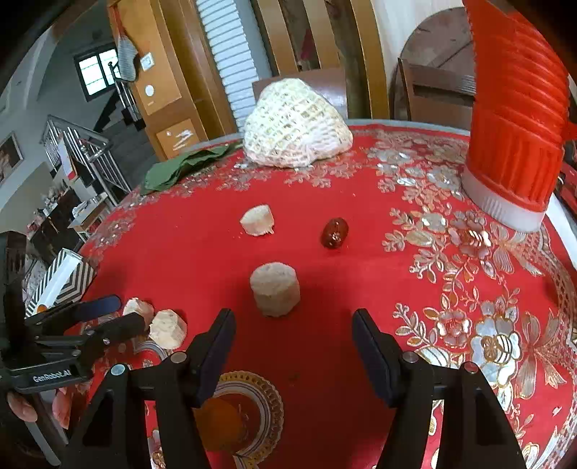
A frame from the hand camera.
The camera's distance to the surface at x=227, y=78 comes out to 737 millimeters.
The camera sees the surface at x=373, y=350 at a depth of 81 millimeters.
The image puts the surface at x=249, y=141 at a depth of 283 millimeters.
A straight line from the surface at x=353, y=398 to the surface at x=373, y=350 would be 45 millimeters long.
